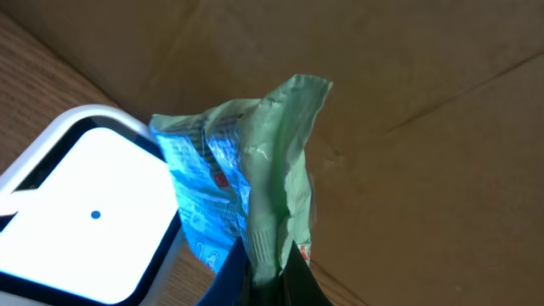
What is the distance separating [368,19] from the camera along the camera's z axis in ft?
0.480

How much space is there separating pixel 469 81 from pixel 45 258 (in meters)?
0.227

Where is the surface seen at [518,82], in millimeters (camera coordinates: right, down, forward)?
(131, -36, 143)

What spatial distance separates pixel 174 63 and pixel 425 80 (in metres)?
0.170

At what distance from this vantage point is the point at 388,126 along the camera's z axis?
183 mm

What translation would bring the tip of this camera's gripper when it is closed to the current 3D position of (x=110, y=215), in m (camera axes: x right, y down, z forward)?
(-0.081, -0.002, 0.044)

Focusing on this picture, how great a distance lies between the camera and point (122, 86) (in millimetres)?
237

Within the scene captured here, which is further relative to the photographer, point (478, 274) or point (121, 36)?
point (478, 274)

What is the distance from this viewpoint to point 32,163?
12.5 centimetres

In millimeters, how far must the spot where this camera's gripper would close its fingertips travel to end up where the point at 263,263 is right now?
24

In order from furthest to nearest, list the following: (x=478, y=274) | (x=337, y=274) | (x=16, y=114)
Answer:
(x=337, y=274) > (x=478, y=274) > (x=16, y=114)

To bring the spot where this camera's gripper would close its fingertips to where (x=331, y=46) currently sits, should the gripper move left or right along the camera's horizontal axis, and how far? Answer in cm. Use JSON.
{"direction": "right", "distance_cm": 3.6}

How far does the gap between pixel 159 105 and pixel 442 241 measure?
270mm

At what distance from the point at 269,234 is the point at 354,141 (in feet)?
0.470

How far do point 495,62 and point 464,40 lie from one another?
0.066 ft

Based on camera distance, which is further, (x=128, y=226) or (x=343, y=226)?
(x=343, y=226)

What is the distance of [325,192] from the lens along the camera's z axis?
0.792 feet

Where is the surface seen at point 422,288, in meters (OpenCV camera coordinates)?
(0.160, 0.143, 0.285)

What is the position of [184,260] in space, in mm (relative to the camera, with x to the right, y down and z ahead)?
(-70, 89, 224)

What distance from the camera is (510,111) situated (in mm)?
153

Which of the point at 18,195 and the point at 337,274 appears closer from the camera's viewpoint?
the point at 18,195

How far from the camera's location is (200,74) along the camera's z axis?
0.671ft

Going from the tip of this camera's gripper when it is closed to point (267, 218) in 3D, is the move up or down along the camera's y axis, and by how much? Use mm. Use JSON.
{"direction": "up", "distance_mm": 17}

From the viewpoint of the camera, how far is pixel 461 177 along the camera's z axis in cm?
18.9

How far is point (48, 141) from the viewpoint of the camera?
0.426ft

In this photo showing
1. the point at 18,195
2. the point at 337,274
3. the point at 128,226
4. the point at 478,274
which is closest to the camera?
the point at 18,195

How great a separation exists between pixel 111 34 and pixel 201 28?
0.080 m
